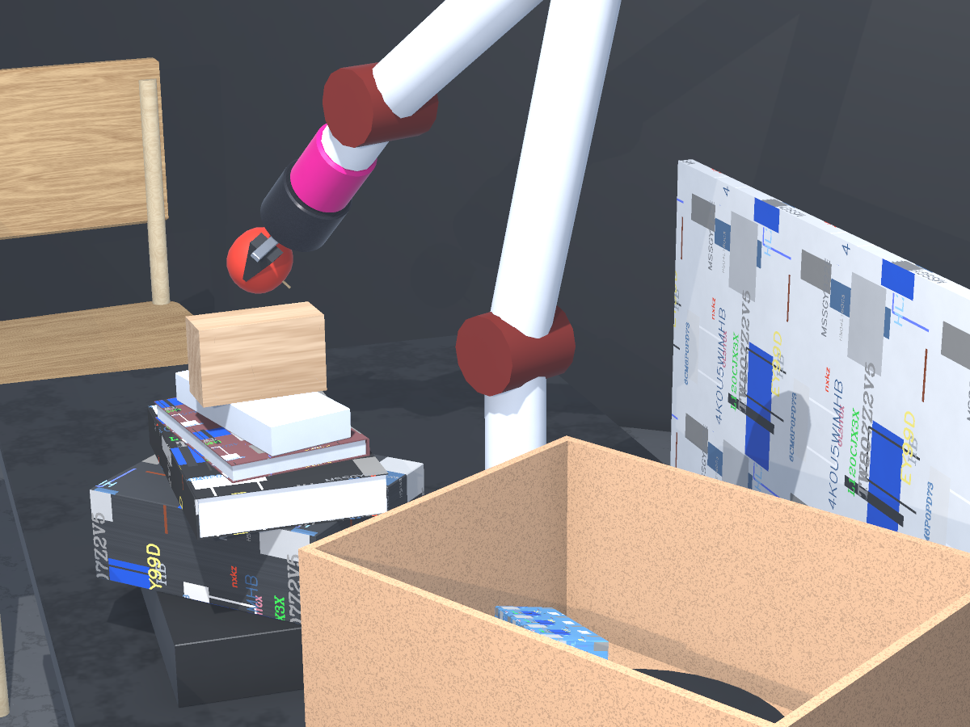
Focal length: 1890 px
Prompt: Are the camera and the block seen at (256, 354) separated by more than 3ft? Format: JSON
Response: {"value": true}

Prompt: What depth does the camera see the spot at (824, 678) at (feet)? Format: JSON
Response: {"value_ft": 4.7}

Prompt: What distance separates the spot at (565, 49) from the block seen at (256, 354) (feet)? Format: JSON
Response: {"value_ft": 1.1}

Prompt: Would you say the spot at (655, 564) sits under 2ft away from the camera? Format: JSON
Response: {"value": false}

